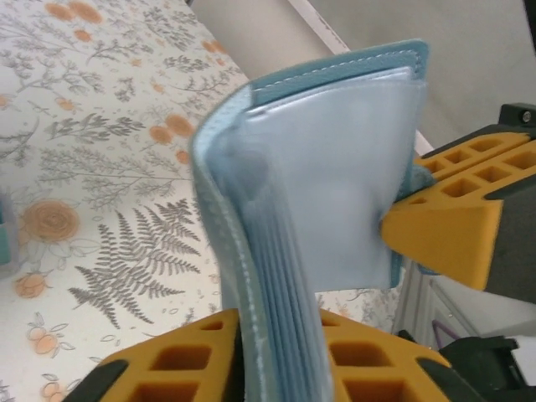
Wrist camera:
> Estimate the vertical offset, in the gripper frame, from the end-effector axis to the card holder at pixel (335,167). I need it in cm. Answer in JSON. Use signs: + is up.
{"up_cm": 3.3}
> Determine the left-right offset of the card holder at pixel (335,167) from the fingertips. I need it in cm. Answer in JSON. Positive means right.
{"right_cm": 2.2}
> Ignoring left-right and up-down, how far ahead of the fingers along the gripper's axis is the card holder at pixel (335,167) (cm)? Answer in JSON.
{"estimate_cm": 3.8}
